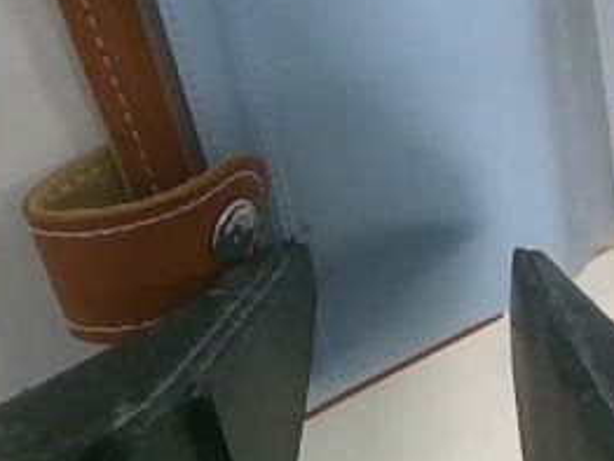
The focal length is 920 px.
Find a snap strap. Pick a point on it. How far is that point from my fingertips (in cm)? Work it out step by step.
Where the fingertips would meet: pixel (403, 258), depth ≈ 15.0 cm
Snap strap: pixel (148, 244), depth ≈ 11.8 cm
Forward = object depth - fingertip depth = 11.8 - 15.0 = -3.2 cm
Right of the fingertips ≈ -3.2 cm
Down from the fingertips ≈ -0.5 cm
Total distance = √(forward² + right² + down²) = √((-3.2)² + (-3.2)² + (-0.5)²) = 4.6 cm
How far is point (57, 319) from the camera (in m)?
0.137
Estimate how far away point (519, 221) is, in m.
0.167
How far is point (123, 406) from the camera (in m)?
0.081
